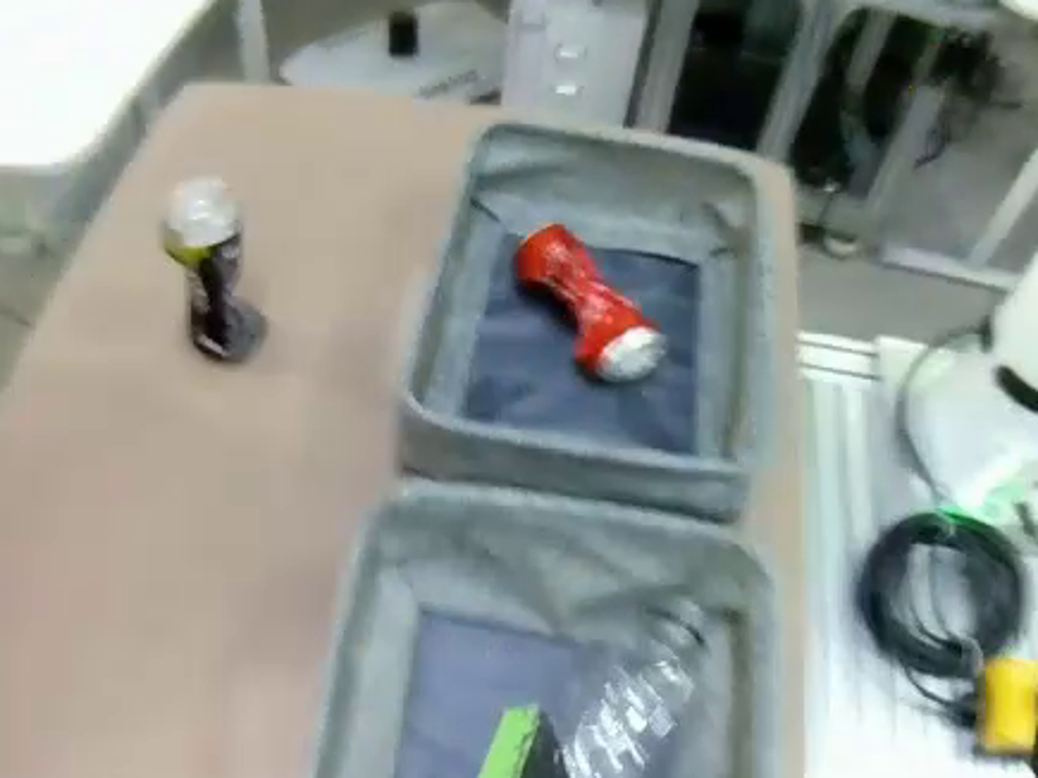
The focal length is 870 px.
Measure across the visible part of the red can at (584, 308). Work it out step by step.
Actual size: about 12.8 cm
Edge pixels: (526, 242), (644, 376)
Size in pixels = sqrt((644 - 526)^2 + (376 - 242)^2) = 179 px
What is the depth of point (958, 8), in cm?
136.4
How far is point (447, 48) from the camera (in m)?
2.019
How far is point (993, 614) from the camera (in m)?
0.717
